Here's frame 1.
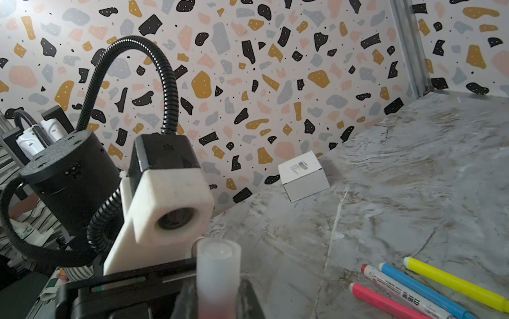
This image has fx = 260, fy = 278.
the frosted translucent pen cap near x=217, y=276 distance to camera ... 0.082 m
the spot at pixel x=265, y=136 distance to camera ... 0.758 m
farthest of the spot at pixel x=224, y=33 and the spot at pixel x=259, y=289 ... The spot at pixel x=224, y=33
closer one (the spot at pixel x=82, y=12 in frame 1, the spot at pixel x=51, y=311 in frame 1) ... The spot at pixel x=82, y=12 in frame 1
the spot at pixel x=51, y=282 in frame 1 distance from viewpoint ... 0.781 m
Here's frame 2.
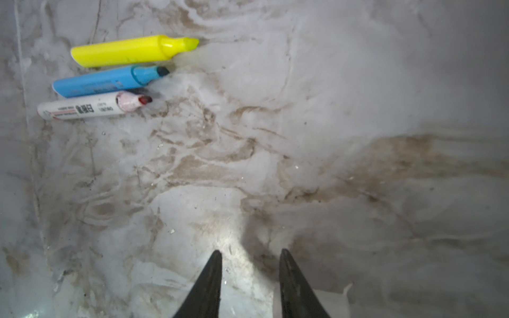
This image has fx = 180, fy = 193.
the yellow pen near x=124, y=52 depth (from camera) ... 0.134 m
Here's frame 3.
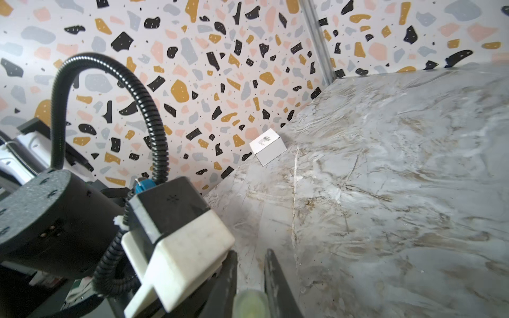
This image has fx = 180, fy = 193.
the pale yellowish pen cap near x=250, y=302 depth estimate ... 0.063 m
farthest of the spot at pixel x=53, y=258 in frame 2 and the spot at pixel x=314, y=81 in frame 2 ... The spot at pixel x=53, y=258 in frame 2
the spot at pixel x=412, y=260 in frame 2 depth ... 0.083 m
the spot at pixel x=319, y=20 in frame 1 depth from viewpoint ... 0.694 m
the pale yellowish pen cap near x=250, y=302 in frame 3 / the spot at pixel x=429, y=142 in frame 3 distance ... 0.423 m
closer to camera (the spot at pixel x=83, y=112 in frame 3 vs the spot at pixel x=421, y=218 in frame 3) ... The spot at pixel x=421, y=218 in frame 3
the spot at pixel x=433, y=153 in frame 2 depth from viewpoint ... 0.082 m
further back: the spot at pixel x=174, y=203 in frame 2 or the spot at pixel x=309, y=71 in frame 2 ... The spot at pixel x=174, y=203 in frame 2
